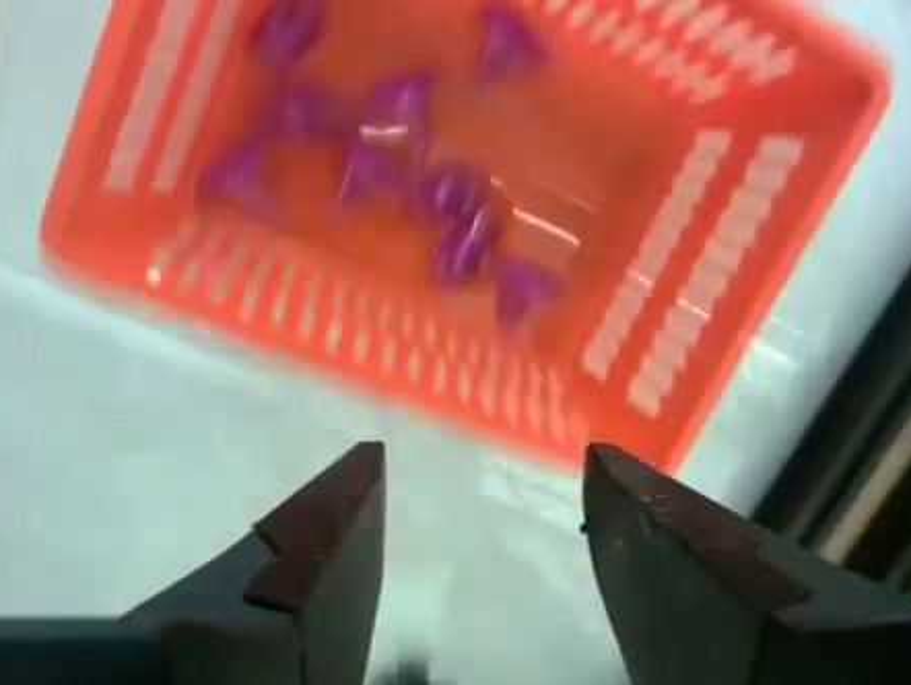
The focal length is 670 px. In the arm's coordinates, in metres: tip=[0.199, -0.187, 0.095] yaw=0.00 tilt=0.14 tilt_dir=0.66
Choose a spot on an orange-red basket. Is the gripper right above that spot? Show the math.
Orange-red basket: at (462, 227)
Spot straight below the gripper: (456, 381)
Gap right in the picture ≈ 0.007 m
Gap up in the picture ≈ 0.033 m
Picture right, in the arm's axes = (cos(yaw), sin(yaw)) = (cos(0.00), sin(0.00)) = (1.000, 0.000)
Picture up, in the arm's axes = (-sin(yaw), cos(yaw)) = (0.000, 1.000)
Move = gap right * picture right + gap up * picture up = 0.007 * (1.000, 0.000) + 0.033 * (0.000, 1.000) = (0.007, 0.033) m
Target = tip + move = (0.199, -0.187) + (0.007, 0.033) = (0.206, -0.154) m
Length of the move = sqrt(0.007^2 + 0.033^2) = 0.034 m
Lined up (within 0.02 m)? 0.034 >= 0.02, so no
